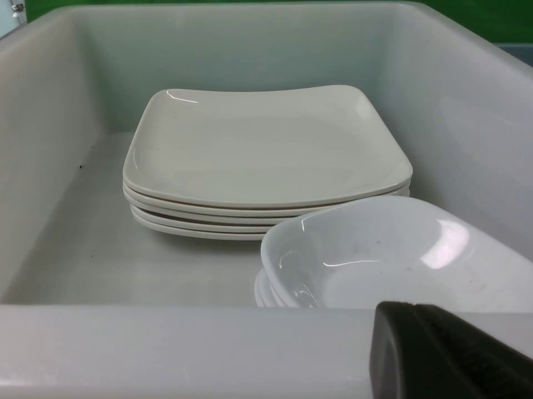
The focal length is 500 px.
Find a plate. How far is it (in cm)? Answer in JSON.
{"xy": [290, 148], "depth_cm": 46.0}
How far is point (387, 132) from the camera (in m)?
0.461
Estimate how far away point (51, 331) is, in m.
0.131
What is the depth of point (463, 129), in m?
0.389
